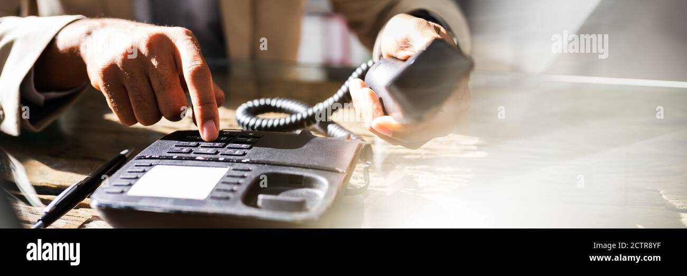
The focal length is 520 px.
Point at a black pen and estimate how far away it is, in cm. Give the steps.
Pixel: (80, 190)
Endpoints: (31, 227), (132, 149)
Apparent span = sqrt((132 - 31)**2 + (227 - 149)**2) = 128 px
Physical span ~ 11.2 cm
Distance = focal length * physical span / apparent span = 520 * 11.2 / 128 = 45.5 cm
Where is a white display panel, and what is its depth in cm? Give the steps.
Pixel: (178, 182)
Endpoints: (131, 187), (223, 175)
Apparent span = sqrt((223 - 131)**2 + (187 - 175)**2) = 93 px
Physical span ~ 7.2 cm
Distance = focal length * physical span / apparent span = 520 * 7.2 / 93 = 40.3 cm
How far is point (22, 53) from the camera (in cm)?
61.4
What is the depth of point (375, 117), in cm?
50.8
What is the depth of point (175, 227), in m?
0.378
